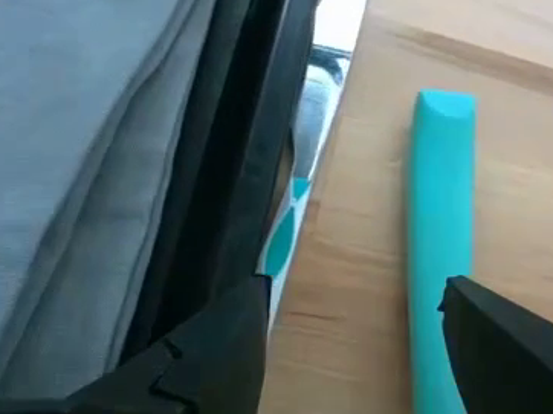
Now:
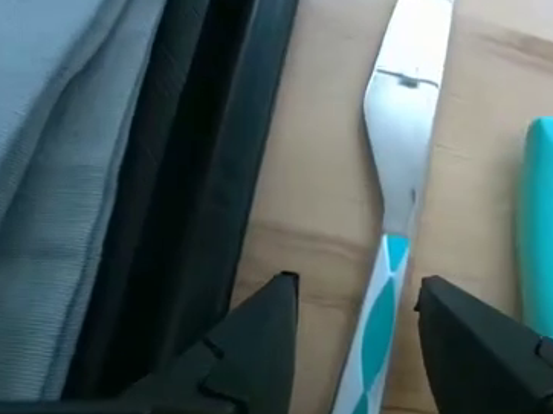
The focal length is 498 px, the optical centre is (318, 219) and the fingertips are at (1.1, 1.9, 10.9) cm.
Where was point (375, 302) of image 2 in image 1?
[279, 226]
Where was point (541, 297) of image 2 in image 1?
[418, 234]
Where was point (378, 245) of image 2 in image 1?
[286, 186]
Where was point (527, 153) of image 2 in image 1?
[414, 118]
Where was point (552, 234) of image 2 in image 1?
[426, 179]
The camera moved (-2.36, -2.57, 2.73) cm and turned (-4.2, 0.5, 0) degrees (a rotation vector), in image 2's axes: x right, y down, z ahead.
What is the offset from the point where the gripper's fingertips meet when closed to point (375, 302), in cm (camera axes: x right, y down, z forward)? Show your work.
In image 1: (279, 226)
Lens distortion: small
With the camera's turn undone = (279, 226) rotated by (4.2, -0.5, 0) degrees = (275, 189)
Parallax in y = 189 - 302 = -113 px
Pixels from centre = 189 - 219 = -30 px
Depth = (focal length * move down - pixels from centre * move ahead) / parallax = (498 * (-2.57) - (-30) * 2.73) / (-113) = (-1279.86 - (-81.9)) / (-113) = -1197.96 / (-113) = 10.6 cm
Right of the camera = (x - centre x) * depth / focal length = (375 - 318) * 10.6 / 498 = 1.2 cm
Down from the camera = (y - centre y) * depth / focal length = (302 - 219) * 10.6 / 498 = 1.8 cm
Offset = (right, down, depth) - fingertips = (1.2, 1.8, 10.6) - (1.1, 1.9, 10.9) = (0.1, -0.1, -0.3) cm
Between the fingers? yes
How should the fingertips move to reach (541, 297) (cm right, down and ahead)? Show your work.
In image 1: (418, 234)
Lens distortion: small
With the camera's turn undone = (418, 234) rotated by (4.2, -0.5, 0) degrees = (414, 197)
Parallax in x = 414 - 541 = -127 px
Pixels from centre = 414 - 318 = 96 px
Depth = (focal length * move right - pixels from centre * move ahead) / parallax = (498 * (-2.36) - 96 * 2.73) / (-127) = (-1175.28 - 262.08) / (-127) = -1437.36 / (-127) = 11.3 cm
Right of the camera = (x - centre x) * depth / focal length = (541 - 318) * 11.3 / 498 = 5.1 cm
Down from the camera = (y - centre y) * depth / focal length = (297 - 219) * 11.3 / 498 = 1.8 cm
Offset = (right, down, depth) - fingertips = (5.1, 1.8, 11.3) - (1.1, 1.9, 10.9) = (4.0, -0.1, 0.4) cm
Between the fingers? maybe
